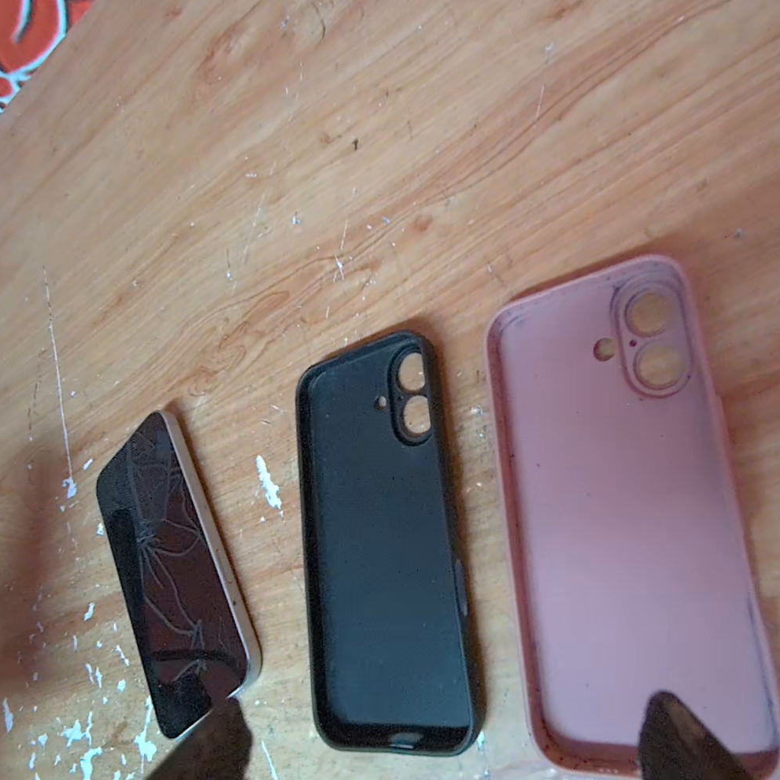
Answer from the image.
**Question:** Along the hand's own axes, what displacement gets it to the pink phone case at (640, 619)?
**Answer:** right: 6.0 cm, then down: 4.0 cm, then forward: 6.3 cm

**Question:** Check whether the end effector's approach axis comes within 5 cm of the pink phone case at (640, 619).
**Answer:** no

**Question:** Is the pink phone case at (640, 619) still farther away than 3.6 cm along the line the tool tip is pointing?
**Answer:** yes

